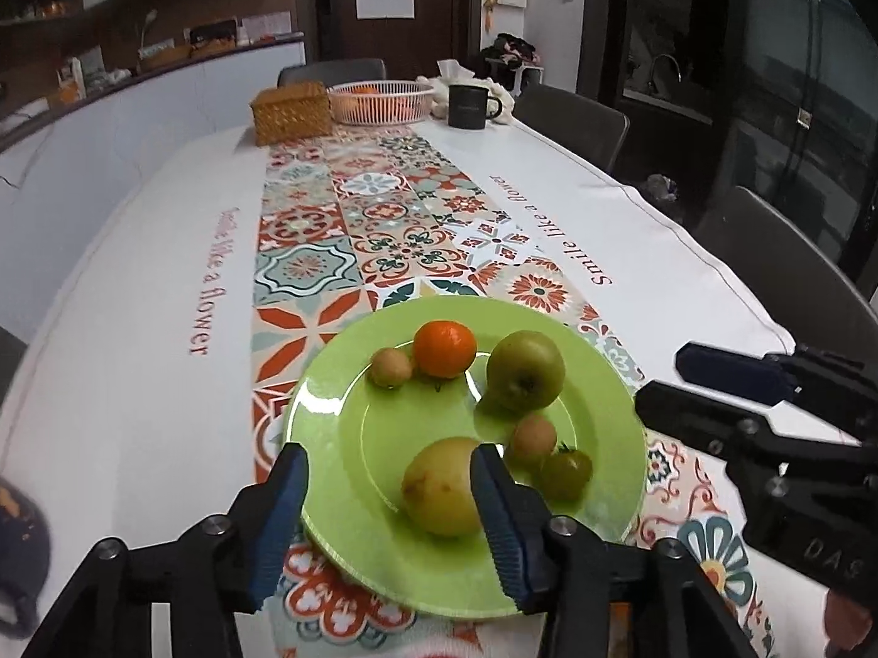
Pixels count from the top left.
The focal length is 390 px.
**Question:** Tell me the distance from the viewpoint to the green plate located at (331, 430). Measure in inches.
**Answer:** 8.7 inches

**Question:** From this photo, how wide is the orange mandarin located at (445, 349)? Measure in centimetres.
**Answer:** 4.0 centimetres

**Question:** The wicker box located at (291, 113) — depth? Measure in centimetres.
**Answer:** 64.7 centimetres

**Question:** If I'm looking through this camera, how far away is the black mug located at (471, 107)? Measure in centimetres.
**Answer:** 68.7 centimetres

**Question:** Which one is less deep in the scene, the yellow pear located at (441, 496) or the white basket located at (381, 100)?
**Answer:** The yellow pear

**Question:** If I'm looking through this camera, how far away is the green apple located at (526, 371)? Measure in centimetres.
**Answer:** 21.1 centimetres

